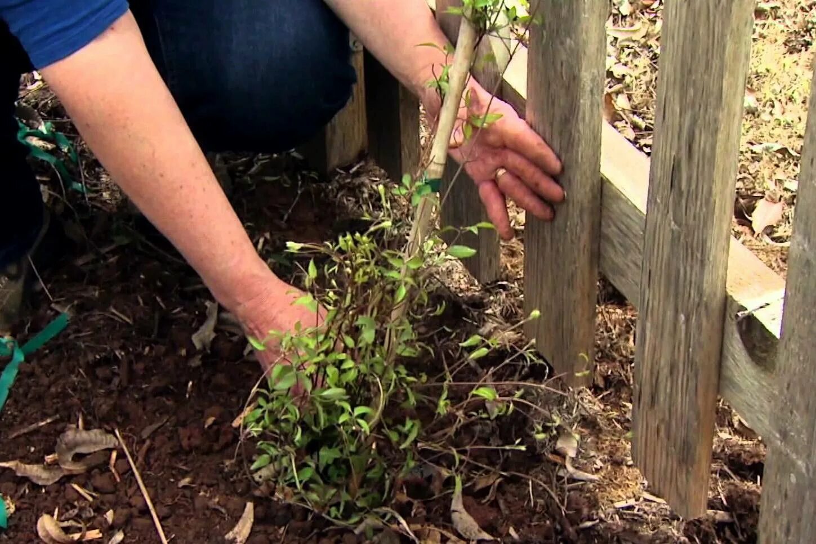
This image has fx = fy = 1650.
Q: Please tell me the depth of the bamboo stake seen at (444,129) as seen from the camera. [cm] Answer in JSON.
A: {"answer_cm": 185.7}
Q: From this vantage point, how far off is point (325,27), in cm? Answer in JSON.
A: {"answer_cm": 228.3}
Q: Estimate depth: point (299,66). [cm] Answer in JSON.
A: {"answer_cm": 229.9}
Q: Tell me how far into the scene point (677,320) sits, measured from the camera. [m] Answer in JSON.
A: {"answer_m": 1.862}
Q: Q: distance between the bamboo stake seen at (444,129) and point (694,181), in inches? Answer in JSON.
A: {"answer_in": 11.3}
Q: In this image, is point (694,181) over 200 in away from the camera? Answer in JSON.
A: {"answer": false}
